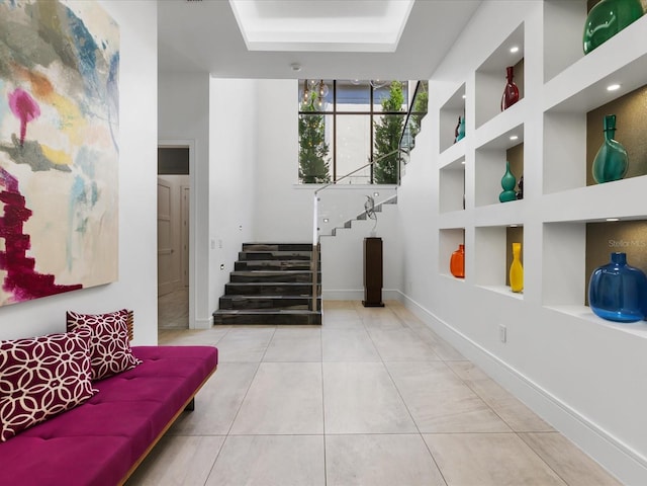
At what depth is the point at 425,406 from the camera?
2.61 m

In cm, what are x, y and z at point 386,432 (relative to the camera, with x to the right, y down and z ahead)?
(39, 117, 225)

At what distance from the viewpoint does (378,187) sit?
24.7 feet

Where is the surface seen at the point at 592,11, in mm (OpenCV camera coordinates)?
(1582, -1356, 2137)

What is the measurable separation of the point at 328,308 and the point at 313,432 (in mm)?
4139

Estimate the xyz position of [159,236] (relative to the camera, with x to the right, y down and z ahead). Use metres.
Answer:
(-3.35, -0.13, 7.42)

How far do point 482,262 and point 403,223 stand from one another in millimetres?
3294

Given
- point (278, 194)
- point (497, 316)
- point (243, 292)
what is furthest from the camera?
point (278, 194)

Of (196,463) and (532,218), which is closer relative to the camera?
(196,463)

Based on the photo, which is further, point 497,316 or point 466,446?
point 497,316

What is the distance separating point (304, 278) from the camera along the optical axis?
5918mm

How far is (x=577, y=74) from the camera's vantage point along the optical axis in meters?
2.14

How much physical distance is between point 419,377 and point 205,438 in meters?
1.83

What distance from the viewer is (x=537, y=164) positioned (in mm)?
2549

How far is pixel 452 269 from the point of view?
4.32 meters

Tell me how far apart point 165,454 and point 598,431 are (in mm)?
2367

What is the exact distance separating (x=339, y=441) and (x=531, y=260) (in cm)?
181

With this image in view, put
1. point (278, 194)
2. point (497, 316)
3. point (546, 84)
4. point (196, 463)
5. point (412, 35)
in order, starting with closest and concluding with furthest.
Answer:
point (196, 463) < point (546, 84) < point (497, 316) < point (412, 35) < point (278, 194)

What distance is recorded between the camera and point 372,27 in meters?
4.34

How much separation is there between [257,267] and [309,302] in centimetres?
139

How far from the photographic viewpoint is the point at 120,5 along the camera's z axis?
2.64 meters

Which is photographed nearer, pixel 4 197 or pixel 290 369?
pixel 4 197

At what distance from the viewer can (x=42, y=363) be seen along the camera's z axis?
5.29 ft
